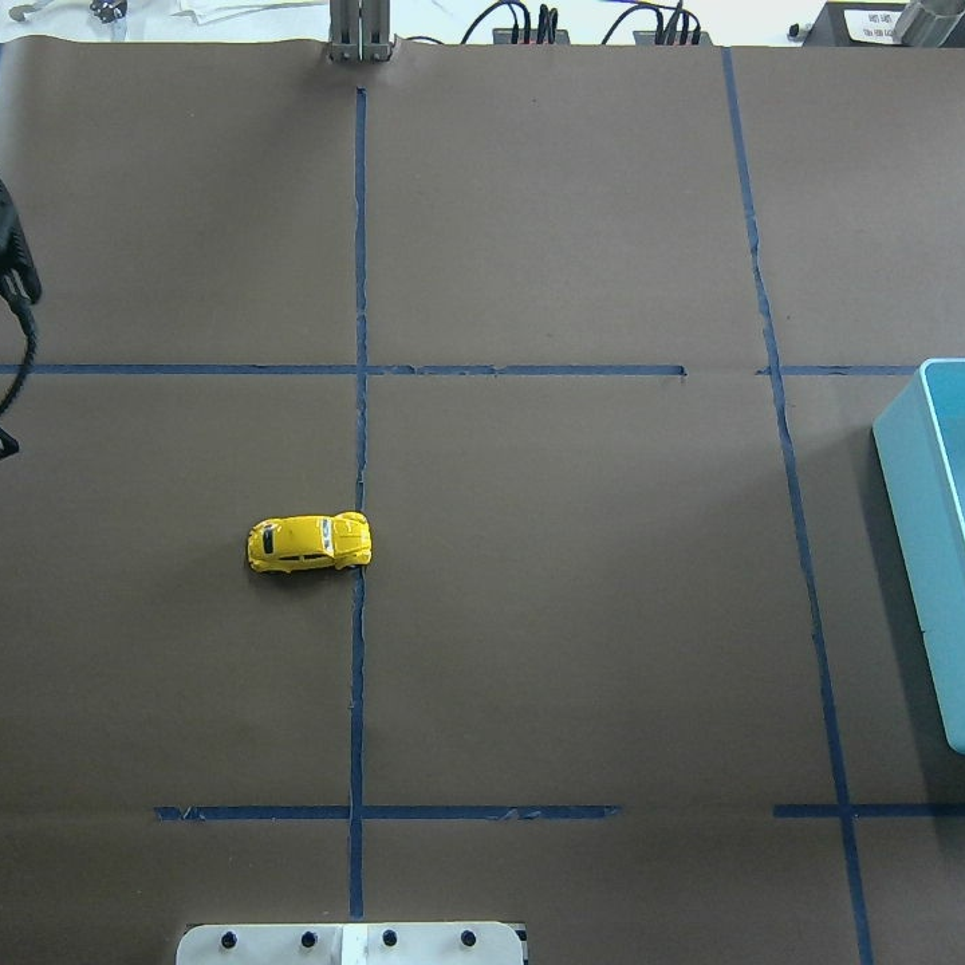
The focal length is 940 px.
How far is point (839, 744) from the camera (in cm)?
78.1
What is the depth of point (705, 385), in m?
0.895
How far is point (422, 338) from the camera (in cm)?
90.9
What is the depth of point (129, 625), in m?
0.810
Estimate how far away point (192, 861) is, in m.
0.740
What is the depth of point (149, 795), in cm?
76.0
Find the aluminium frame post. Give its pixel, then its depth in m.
(359, 31), 0.990 m
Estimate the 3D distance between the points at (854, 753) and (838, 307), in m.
0.431
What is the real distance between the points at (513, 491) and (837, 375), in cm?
33.6
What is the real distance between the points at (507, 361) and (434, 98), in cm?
33.0
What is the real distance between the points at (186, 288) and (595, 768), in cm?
58.8
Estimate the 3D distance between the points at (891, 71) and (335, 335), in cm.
68.9
